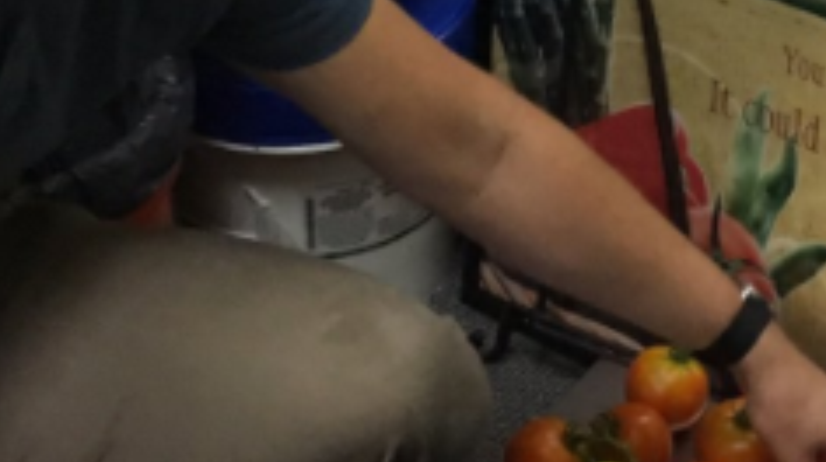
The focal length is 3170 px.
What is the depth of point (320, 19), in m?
1.921
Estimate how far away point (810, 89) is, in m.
2.204
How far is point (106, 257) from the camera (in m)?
2.014
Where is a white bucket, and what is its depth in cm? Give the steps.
Location: (316, 211)
Edge pixels: (180, 166), (456, 257)
Span in the image = sqrt((456 - 180)^2 + (257 - 166)^2) = 291 px
True span: about 21.4 cm
Depth = focal length * true span / span in the image = 3170 * 21.4 / 291 = 233.1 cm
